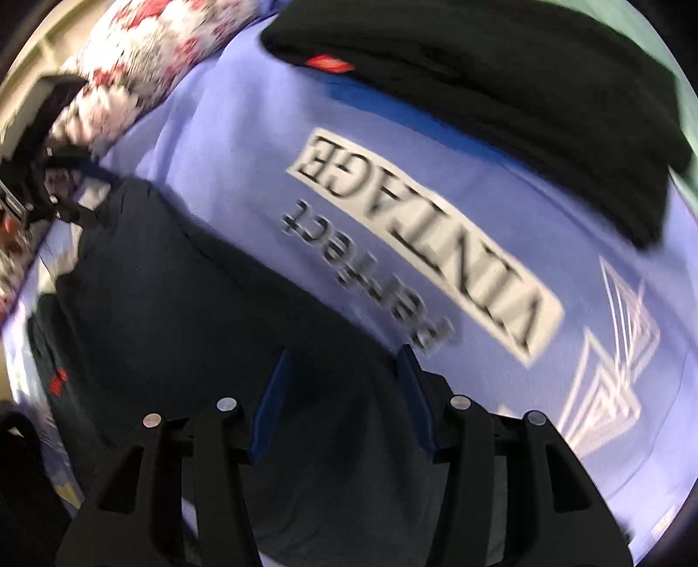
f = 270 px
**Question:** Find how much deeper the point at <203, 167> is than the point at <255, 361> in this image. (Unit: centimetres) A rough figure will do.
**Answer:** 4

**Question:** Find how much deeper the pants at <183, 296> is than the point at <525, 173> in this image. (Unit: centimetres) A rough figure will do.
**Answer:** 4

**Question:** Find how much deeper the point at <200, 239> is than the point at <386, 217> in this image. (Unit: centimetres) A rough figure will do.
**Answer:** 3

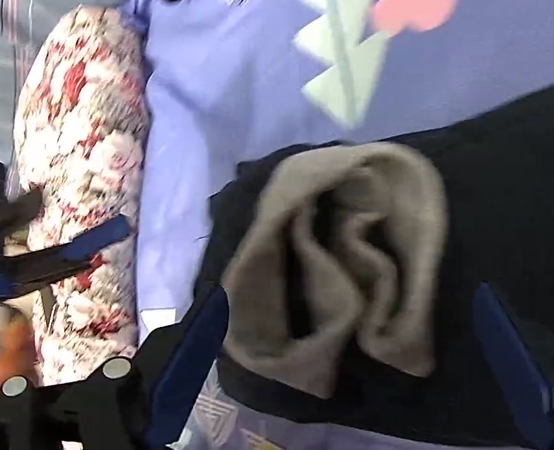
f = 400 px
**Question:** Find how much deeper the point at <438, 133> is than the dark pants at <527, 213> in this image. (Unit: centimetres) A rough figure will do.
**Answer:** 4

